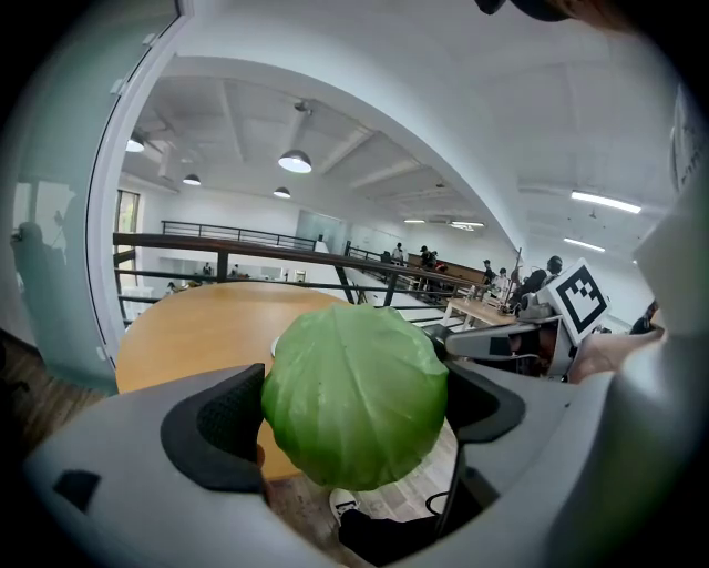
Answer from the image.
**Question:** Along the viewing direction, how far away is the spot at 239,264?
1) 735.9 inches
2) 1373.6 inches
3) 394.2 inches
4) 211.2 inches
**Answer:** 4)

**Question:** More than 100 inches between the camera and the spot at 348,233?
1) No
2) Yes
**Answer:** 2)

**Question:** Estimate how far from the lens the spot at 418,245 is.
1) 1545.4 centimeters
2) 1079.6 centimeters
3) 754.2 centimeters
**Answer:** 3)

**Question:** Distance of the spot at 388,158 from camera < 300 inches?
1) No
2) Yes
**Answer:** 2)

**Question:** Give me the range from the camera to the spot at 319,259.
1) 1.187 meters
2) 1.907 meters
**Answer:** 1)

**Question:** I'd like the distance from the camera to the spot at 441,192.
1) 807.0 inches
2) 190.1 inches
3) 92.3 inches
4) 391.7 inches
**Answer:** 2)

